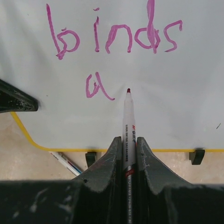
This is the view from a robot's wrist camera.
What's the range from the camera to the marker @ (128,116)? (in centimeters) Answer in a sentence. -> The distance between the lens and the marker @ (128,116) is 16.0 centimeters.
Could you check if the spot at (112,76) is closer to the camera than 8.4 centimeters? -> nope
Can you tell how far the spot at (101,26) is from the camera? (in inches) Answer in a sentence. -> The spot at (101,26) has a depth from the camera of 6.5 inches.
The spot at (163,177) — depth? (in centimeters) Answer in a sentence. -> Looking through the camera, the spot at (163,177) is about 7.3 centimeters away.
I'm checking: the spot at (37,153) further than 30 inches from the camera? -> nope
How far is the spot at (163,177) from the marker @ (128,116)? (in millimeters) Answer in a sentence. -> The straight-line distance between the spot at (163,177) and the marker @ (128,116) is 90 millimeters.
